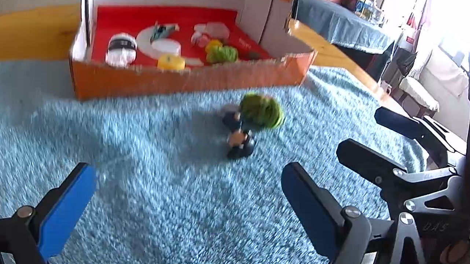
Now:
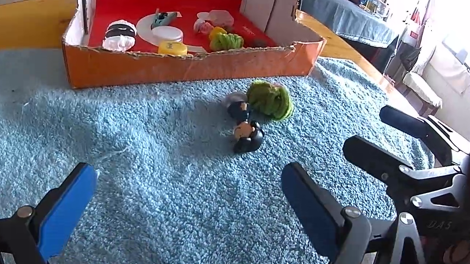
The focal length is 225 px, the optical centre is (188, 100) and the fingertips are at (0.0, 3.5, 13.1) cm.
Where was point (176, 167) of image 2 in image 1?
[175, 172]
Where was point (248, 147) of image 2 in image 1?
[241, 153]
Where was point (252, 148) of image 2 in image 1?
[244, 154]
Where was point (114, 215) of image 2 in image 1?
[119, 215]
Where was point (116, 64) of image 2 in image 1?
[119, 78]
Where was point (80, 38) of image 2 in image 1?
[84, 51]
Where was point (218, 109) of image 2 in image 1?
[213, 120]
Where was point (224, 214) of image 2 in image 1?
[219, 214]
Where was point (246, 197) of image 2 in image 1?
[239, 199]
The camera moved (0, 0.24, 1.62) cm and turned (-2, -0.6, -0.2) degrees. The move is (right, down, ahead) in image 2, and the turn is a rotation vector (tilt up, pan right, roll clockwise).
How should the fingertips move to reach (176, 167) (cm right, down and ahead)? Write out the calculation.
Same point in image 1: (175, 172)
Lens distortion: small
Without the rotation = (175, 172) rotated by (2, 0.6, 0.2) degrees = (177, 163)
Disparity in y = 163 - 167 = -4 px, too small to triangulate
Depth ≈ 14.7 cm
Right of the camera ≈ -0.9 cm
Down from the camera ≈ 4.6 cm
Offset = (right, down, depth) - fingertips = (-0.9, 4.6, 14.7) - (0.0, 3.5, 13.1) = (-0.9, 1.1, 1.6) cm
Is that point where the fingertips would close? maybe
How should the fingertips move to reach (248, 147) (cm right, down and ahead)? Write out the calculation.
Same point in image 1: (241, 153)
Lens distortion: small
Without the rotation = (241, 153) rotated by (2, 0.6, 0.2) degrees = (243, 145)
Disparity in x = 243 - 248 = -5 px, too small to triangulate
Depth ≈ 15.6 cm
Right of the camera = (x - centre x) * depth / focal length = (248 - 188) * 15.6 / 225 = 4.2 cm
Down from the camera = (y - centre y) * depth / focal length = (147 - 100) * 15.6 / 225 = 3.3 cm
Offset = (right, down, depth) - fingertips = (4.2, 3.3, 15.6) - (0.0, 3.5, 13.1) = (4.2, -0.2, 2.5) cm
Is that point where the fingertips would close? no
